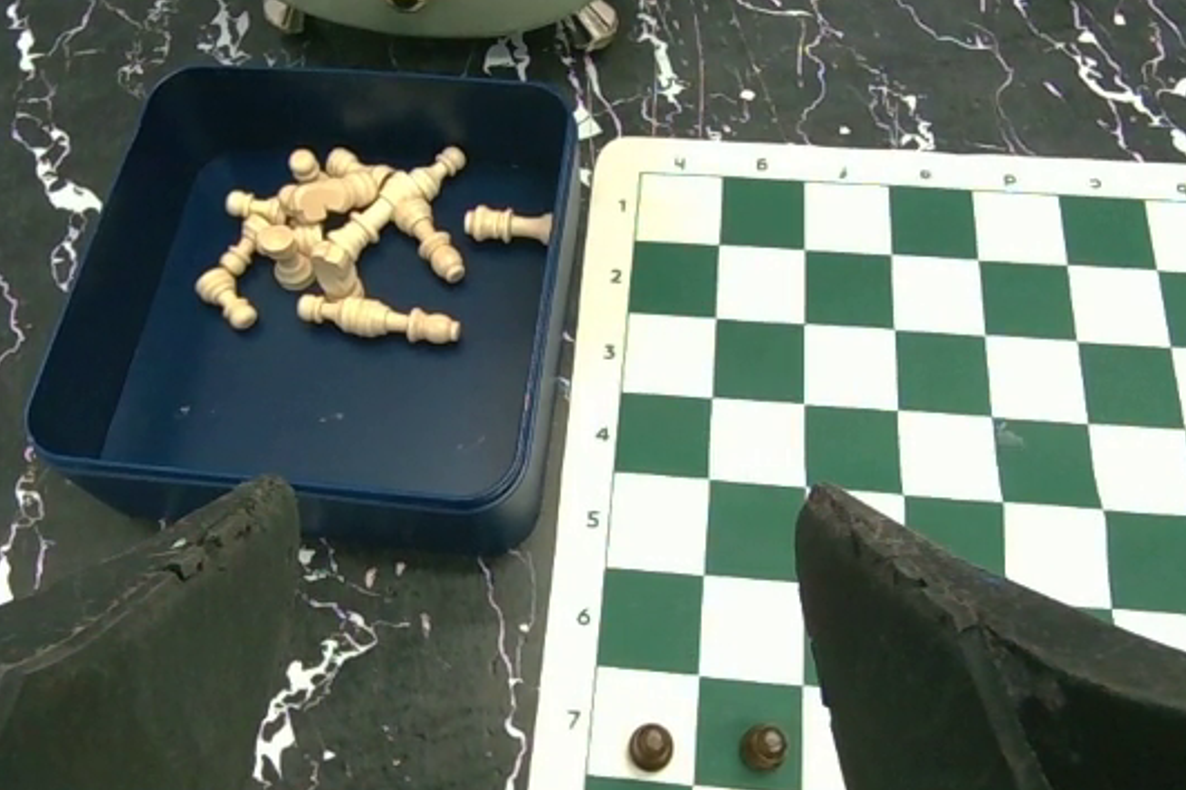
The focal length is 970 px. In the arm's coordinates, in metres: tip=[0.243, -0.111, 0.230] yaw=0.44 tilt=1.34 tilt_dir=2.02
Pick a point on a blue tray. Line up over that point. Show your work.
Blue tray: pixel (300, 427)
Going straight down, the gripper lands at: (578, 705)
Error right in the image ≈ -0.113 m
Error up in the image ≈ 0.110 m
Image right, in the arm's axes = (cos(yaw), sin(yaw)) = (cos(0.44), sin(0.44)) = (0.905, 0.426)
Image up, in the arm's axes = (-sin(yaw), cos(yaw)) = (-0.426, 0.905)
Move = error right × image right + error up × image up = -0.113 × (0.905, 0.426) + 0.110 × (-0.426, 0.905) = (-0.149, 0.051) m
Goal = tip + move = (0.243, -0.111) + (-0.149, 0.051) = (0.094, -0.060) m
Length of the move = √((-0.149)² + 0.051²) = 0.157 m
Lined up before the move (within 0.02 m)? 0.157 ≥ 0.02, so no
